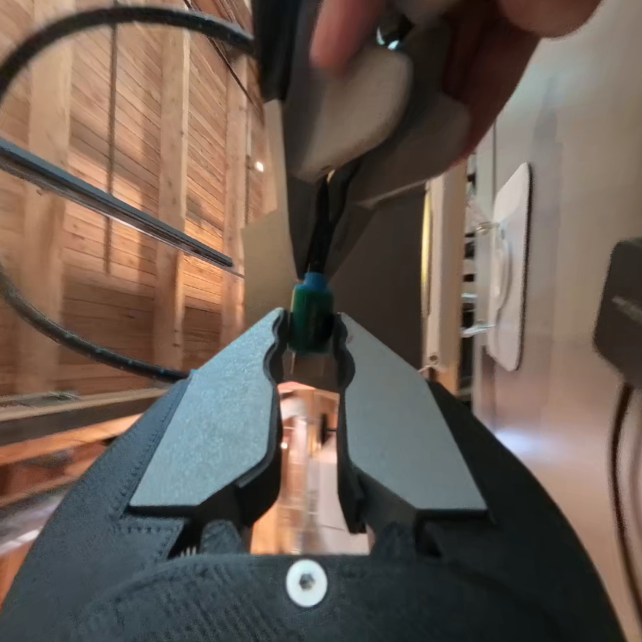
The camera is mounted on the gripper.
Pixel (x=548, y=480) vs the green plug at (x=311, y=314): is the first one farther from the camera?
Yep

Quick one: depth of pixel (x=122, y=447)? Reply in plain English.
Pixel (x=122, y=447) has a depth from the camera of 2.8 inches.

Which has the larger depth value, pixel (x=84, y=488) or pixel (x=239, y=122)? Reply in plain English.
Given pixel (x=84, y=488) and pixel (x=239, y=122), the farther one from the lens is pixel (x=239, y=122).

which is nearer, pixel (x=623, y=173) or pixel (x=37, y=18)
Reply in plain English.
Between pixel (x=623, y=173) and pixel (x=37, y=18), the lens is nearest to pixel (x=623, y=173).

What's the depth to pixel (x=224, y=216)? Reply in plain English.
The camera sees pixel (x=224, y=216) at a depth of 190.7 inches.

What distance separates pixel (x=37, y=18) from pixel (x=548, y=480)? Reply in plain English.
The direct distance between pixel (x=37, y=18) and pixel (x=548, y=480) works out to 150.9 inches.

